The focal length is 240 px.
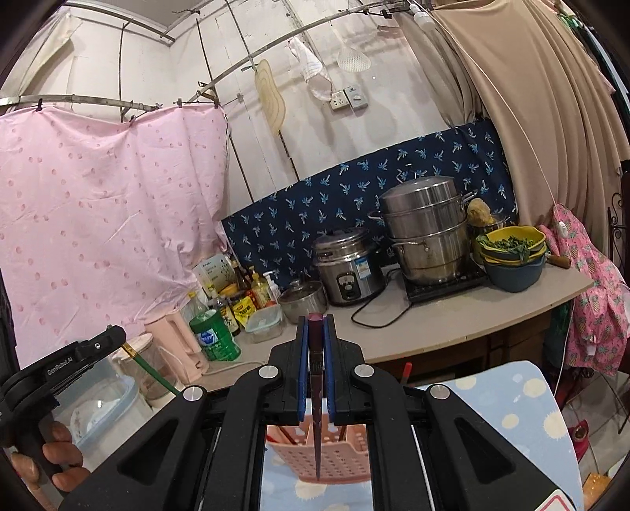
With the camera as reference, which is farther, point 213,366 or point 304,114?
point 304,114

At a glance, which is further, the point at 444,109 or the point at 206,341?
the point at 444,109

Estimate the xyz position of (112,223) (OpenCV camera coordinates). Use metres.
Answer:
(-0.718, -0.142, 0.626)

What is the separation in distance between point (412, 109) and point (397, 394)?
1.26 meters

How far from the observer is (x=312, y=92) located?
83.0cm

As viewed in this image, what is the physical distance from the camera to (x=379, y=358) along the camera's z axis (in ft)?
1.87

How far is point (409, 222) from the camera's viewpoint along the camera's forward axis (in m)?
0.68

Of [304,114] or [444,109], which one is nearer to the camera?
[444,109]

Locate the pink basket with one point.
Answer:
(323, 456)

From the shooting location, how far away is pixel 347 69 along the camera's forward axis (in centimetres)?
76.2

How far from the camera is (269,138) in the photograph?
3.756 ft

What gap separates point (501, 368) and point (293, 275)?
1.07 metres

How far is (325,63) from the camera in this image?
942 mm

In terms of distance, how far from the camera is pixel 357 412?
0.06 meters

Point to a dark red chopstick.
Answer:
[317,425]

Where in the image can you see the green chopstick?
(152, 372)

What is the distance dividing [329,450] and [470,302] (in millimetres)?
586

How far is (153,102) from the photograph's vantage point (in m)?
0.97

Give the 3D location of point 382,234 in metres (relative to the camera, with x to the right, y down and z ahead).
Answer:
(0.300, -0.133, 1.076)

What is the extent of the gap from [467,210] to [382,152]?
17.13 inches
